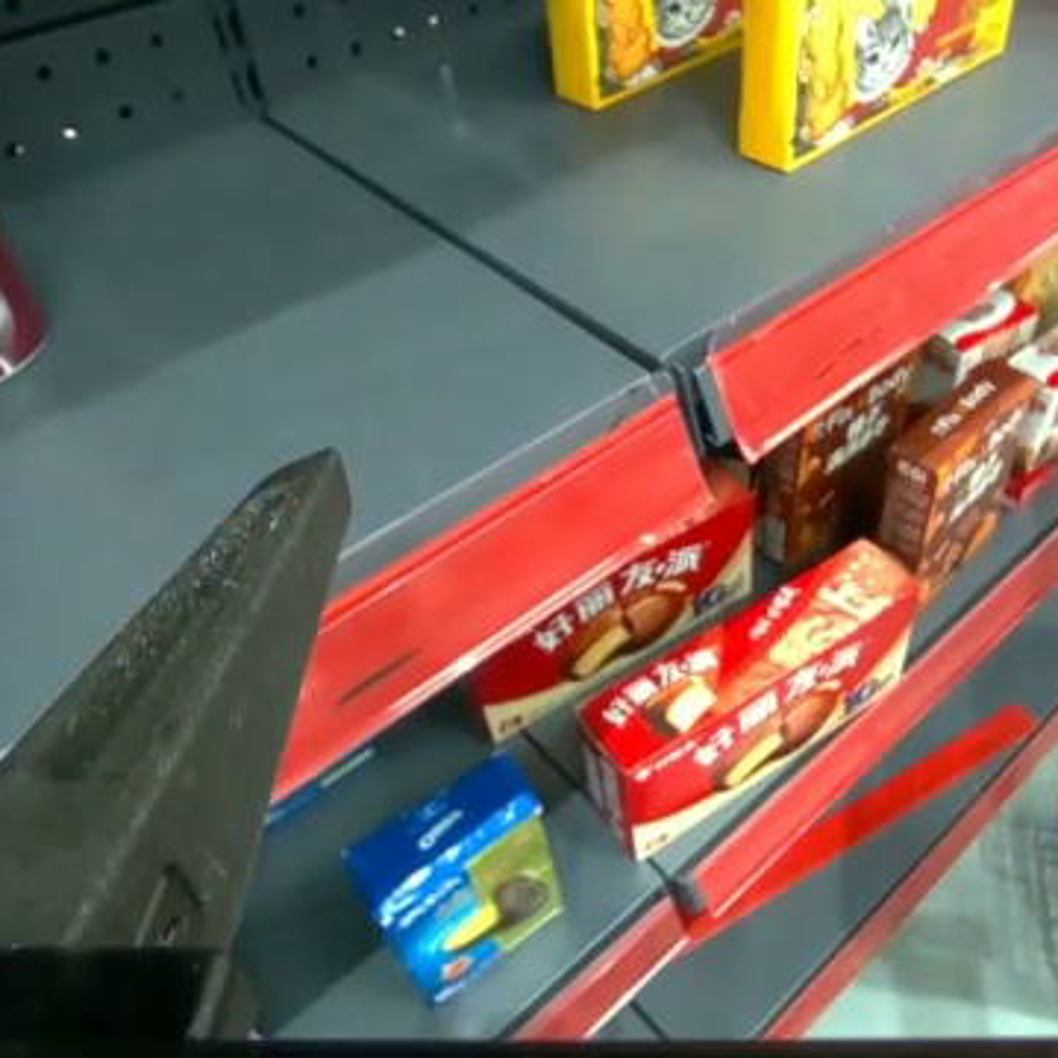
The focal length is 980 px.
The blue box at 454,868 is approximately 9.0cm in width.
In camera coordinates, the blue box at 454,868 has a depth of 48.6cm.
